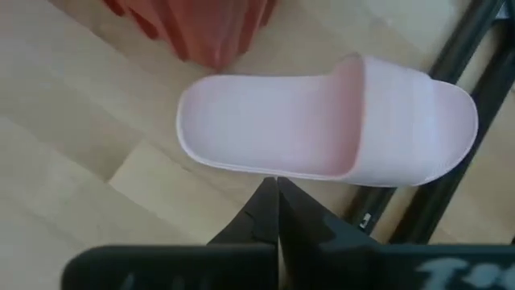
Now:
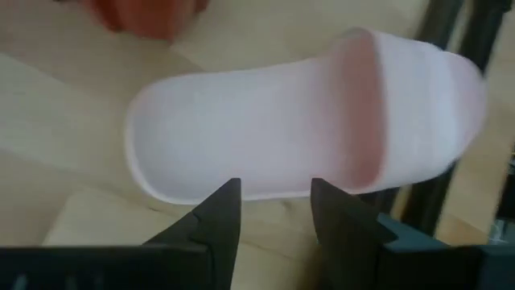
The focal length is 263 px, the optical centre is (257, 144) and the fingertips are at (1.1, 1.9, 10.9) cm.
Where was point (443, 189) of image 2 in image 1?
[447, 195]
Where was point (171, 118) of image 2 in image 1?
[210, 105]
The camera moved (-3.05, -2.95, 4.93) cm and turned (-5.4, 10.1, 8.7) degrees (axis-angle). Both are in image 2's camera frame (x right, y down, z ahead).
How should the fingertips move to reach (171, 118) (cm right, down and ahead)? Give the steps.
Match in image 1: (210, 105)
Lens distortion: small
Without the rotation = (210, 105) rotated by (5.4, -10.1, -8.7) degrees = (151, 88)
Parallax in y = 88 - 118 = -30 px
Pixels from centre = 88 - 144 = -56 px
Depth = (focal length * move down - pixels from centre * move ahead) / parallax = (263 * (-2.95) - (-56) * 4.93) / (-30) = (-775.85 - (-276.08)) / (-30) = -499.77 / (-30) = 16.7 cm
Right of the camera = (x - centre x) * depth / focal length = (171 - 257) * 16.7 / 263 = -5.5 cm
Down from the camera = (y - centre y) * depth / focal length = (118 - 144) * 16.7 / 263 = -1.7 cm
From the fingertips = (right, down, depth) - fingertips = (-5.5, -1.7, 16.7) - (1.1, 1.9, 10.9) = (-6.6, -3.6, 5.8) cm
Between the fingers? no
